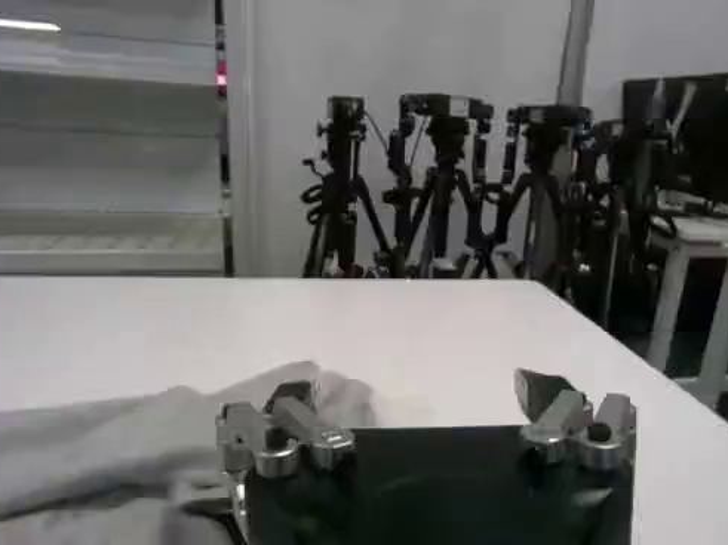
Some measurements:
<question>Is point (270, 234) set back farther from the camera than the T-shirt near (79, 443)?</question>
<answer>Yes</answer>
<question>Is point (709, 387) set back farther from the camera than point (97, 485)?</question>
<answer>Yes</answer>
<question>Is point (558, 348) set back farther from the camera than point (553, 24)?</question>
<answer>No</answer>
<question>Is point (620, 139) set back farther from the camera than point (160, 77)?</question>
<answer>Yes</answer>
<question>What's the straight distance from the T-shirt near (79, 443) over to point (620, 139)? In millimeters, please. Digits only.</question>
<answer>1378</answer>
